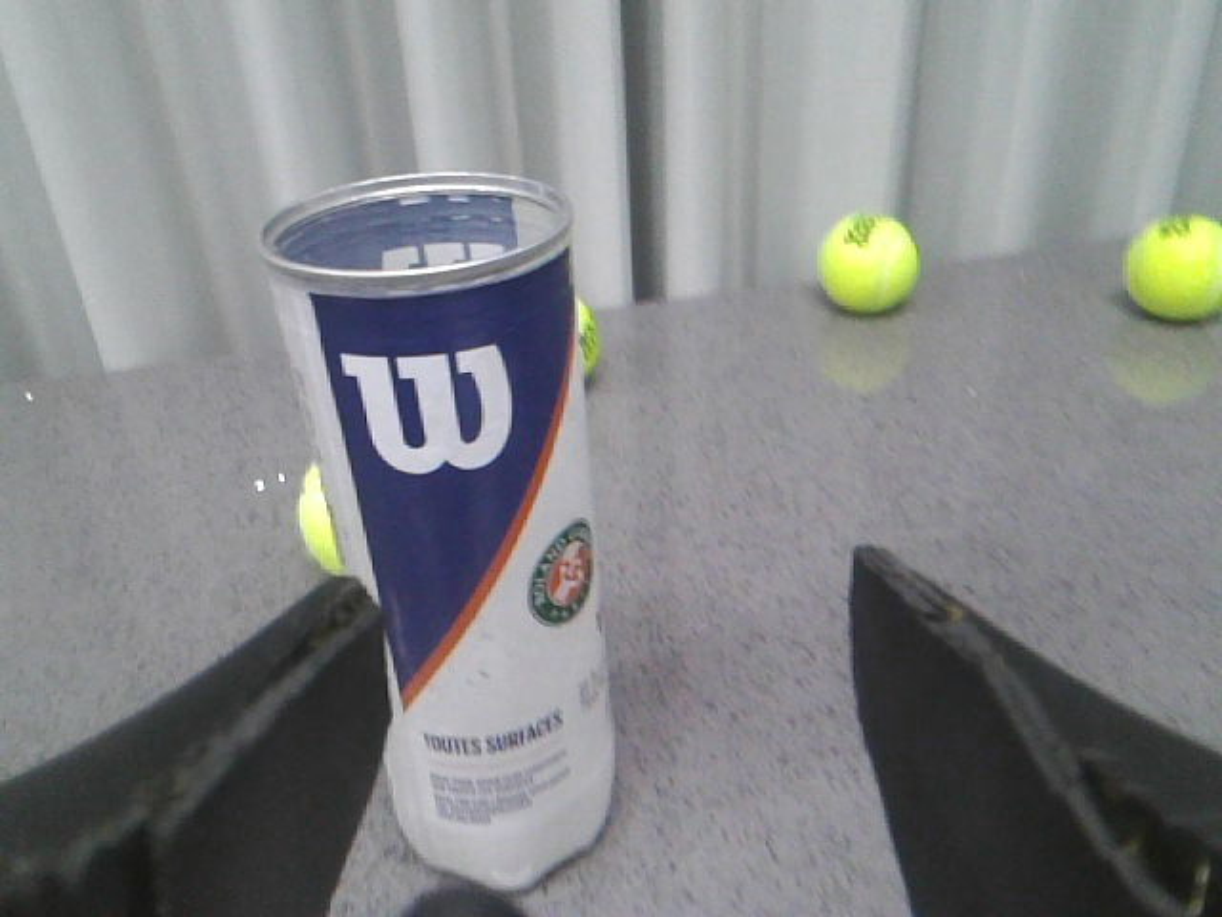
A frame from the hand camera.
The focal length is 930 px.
**Suppose you list the objects from nearest to farthest relative to the camera. Is the tennis can near (x=422, y=287) listed earlier than the Wilson tennis ball near (x=867, y=253)?**
yes

**In the camera's image, would moving the Wilson tennis ball near (x=867, y=253) straight to the right head it toward the tennis can near (x=422, y=287)?**
no

**Suppose the tennis can near (x=422, y=287) is to be moved into the Wilson tennis ball near (x=867, y=253)'s column of the photo. Is the needed shift toward the left?**
no

**If this were one lens of a stereo pair, which would show the smaller disparity between left and right images: the Wilson tennis ball near (x=867, y=253) or the tennis can near (x=422, y=287)?**
the Wilson tennis ball

